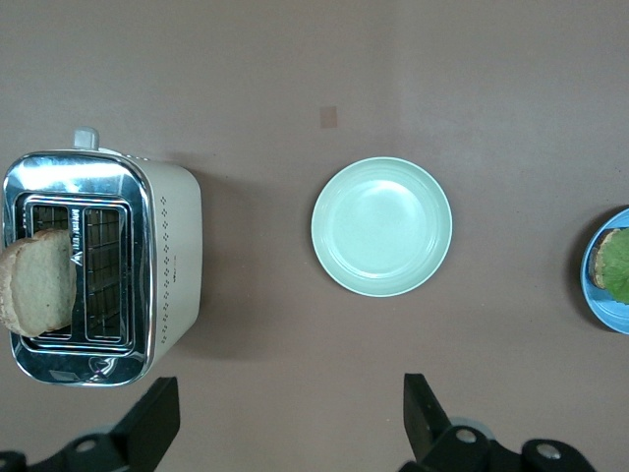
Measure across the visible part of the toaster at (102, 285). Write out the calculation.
Physical span: about 25.0 cm
Edges: (102, 147), (102, 385)
Span in pixels = 385 - 147 = 238 px
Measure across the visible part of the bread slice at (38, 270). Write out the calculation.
Physical span: about 10.2 cm
Edges: (38, 232), (38, 335)
Span in pixels = 335 - 232 = 103 px
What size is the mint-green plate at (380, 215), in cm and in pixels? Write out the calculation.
Physical span: about 19.8 cm
Edges: (381, 157), (381, 296)
Span in pixels = 296 - 157 = 139 px
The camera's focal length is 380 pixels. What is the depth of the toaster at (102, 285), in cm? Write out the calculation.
Distance from the camera = focal length * physical span / span in pixels = 380 * 25.0 / 238 = 39.9 cm
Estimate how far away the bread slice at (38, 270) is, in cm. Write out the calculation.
Distance from the camera = focal length * physical span / span in pixels = 380 * 10.2 / 103 = 37.6 cm
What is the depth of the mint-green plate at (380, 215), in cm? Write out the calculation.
Distance from the camera = focal length * physical span / span in pixels = 380 * 19.8 / 139 = 54.1 cm
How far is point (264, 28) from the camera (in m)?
0.525
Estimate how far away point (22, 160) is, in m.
0.372
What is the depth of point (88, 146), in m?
0.421
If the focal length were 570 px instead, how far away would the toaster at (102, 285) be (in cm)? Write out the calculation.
Distance from the camera = focal length * physical span / span in pixels = 570 * 25.0 / 238 = 59.9 cm
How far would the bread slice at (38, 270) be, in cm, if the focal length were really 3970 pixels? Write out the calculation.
Distance from the camera = focal length * physical span / span in pixels = 3970 * 10.2 / 103 = 393.1 cm
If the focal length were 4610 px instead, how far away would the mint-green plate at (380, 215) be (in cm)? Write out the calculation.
Distance from the camera = focal length * physical span / span in pixels = 4610 * 19.8 / 139 = 656.7 cm
